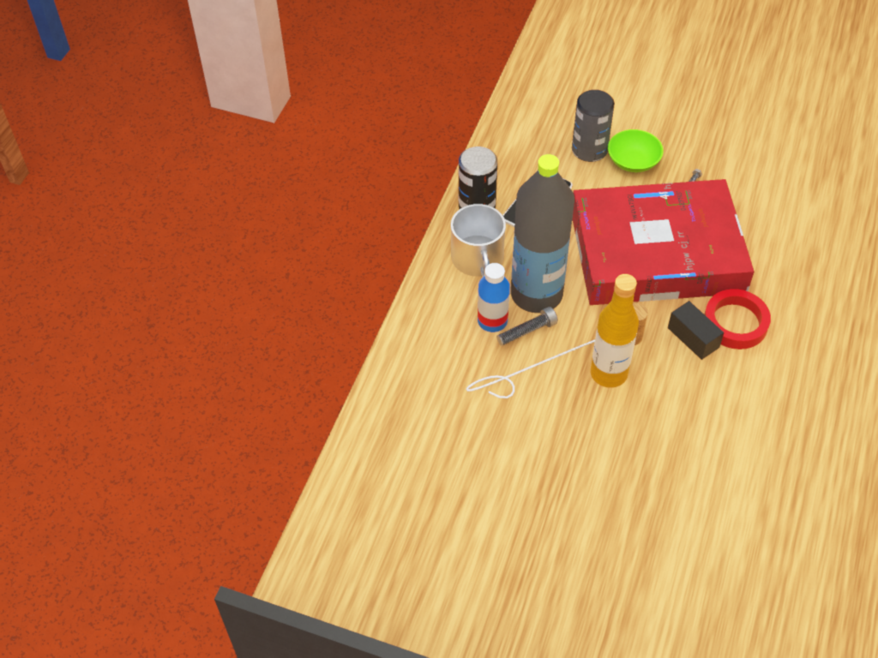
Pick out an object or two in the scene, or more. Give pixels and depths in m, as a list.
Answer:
- block [695, 330]: 1.917 m

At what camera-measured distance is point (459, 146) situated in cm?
346.2

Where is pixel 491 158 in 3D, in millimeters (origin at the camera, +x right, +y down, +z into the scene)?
(89, -287, 2034)

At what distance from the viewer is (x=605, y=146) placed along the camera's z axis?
2.173 metres

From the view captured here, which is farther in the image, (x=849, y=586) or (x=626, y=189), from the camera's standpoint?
(x=626, y=189)

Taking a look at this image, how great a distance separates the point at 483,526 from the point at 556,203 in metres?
0.488

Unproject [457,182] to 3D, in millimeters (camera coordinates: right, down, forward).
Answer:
(33, -262, 2167)

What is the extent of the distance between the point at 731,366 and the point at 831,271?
10.77 inches

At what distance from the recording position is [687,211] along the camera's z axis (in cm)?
204.3

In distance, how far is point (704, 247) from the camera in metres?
1.997

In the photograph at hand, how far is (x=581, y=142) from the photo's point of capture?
215.8 centimetres

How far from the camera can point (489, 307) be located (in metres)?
1.919

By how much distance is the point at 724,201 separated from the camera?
6.742 feet

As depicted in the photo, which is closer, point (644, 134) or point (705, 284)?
point (705, 284)

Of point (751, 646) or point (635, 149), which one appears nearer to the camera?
point (751, 646)

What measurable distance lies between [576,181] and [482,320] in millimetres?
370

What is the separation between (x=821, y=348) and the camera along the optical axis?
6.391 ft

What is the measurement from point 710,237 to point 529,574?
660mm
